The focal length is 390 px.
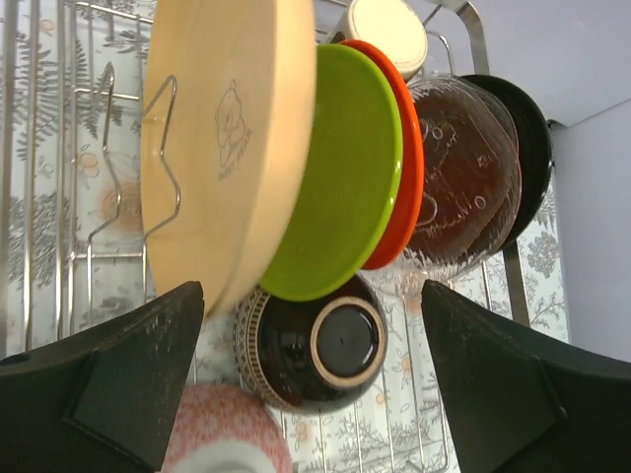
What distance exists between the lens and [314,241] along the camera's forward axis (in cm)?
22.0

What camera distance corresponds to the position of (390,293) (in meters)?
0.36

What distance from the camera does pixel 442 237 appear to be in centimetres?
28.2

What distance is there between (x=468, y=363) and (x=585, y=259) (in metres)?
0.52

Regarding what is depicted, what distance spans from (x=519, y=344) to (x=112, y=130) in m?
0.29

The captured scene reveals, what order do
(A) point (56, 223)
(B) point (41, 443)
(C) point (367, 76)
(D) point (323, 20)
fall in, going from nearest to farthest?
(B) point (41, 443)
(C) point (367, 76)
(A) point (56, 223)
(D) point (323, 20)

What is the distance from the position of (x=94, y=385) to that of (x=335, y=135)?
0.558ft

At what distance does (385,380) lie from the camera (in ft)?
1.14

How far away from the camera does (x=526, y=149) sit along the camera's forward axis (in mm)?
258

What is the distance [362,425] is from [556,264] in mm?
339

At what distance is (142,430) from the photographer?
9.7cm

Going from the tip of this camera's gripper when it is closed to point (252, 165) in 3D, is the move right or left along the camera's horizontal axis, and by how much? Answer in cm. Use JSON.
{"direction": "left", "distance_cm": 1.8}

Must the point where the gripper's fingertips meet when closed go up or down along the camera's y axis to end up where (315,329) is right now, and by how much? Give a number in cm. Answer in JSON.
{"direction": "down", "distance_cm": 3.3}

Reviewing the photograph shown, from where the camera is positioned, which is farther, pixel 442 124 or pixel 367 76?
pixel 442 124

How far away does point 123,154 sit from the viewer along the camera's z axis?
0.906 feet

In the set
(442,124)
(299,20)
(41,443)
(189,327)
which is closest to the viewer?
(41,443)

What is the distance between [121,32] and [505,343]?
33.0 cm

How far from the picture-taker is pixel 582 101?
1.649 feet

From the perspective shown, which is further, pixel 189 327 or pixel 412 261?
pixel 412 261

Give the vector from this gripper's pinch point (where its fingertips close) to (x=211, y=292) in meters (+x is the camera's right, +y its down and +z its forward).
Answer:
(-0.039, 0.001, 0.000)

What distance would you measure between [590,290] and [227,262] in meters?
0.54

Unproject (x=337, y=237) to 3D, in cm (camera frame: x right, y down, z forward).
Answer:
(1.2, -0.1, 20.5)

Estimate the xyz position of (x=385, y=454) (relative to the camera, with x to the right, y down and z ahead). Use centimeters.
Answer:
(6.1, 18.7, 33.6)

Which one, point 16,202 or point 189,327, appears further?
point 16,202

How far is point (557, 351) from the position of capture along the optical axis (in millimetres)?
80

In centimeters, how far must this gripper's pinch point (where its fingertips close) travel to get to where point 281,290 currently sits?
8.8

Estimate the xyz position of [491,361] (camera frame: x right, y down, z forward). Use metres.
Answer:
(0.041, 0.028, 0.090)
